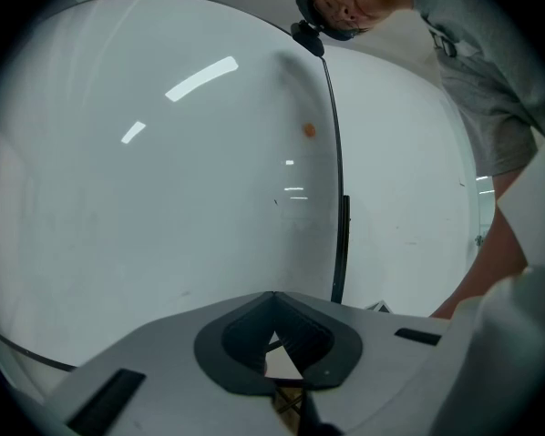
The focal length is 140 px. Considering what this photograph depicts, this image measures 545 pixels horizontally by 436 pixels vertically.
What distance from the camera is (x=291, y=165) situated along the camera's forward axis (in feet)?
0.781

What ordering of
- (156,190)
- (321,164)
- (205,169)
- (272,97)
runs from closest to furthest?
(156,190) < (205,169) < (272,97) < (321,164)

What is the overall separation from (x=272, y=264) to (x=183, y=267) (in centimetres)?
13.0

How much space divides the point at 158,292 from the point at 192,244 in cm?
7.7

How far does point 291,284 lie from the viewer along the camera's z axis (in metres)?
0.239

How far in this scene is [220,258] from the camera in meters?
0.173

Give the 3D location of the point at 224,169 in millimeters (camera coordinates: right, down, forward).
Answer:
(-64, -65, 176)

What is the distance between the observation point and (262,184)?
208mm

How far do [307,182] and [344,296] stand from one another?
32.0 cm

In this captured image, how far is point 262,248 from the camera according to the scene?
8.18 inches

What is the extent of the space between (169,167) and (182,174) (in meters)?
0.018

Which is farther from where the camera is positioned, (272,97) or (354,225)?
(354,225)

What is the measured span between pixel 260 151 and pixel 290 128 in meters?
0.092

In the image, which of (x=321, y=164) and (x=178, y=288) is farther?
(x=321, y=164)

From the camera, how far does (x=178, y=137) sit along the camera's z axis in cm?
14.1

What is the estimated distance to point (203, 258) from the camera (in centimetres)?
16.1

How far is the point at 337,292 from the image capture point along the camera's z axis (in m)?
0.313

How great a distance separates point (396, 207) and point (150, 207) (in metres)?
0.791

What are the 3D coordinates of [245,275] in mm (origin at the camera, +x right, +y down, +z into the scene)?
(-40, 85, 192)

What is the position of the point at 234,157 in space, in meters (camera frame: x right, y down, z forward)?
(-0.053, -0.086, 0.183)

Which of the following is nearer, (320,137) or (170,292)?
(170,292)

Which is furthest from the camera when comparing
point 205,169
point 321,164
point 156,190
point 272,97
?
point 321,164

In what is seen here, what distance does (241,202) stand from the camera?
19.0cm
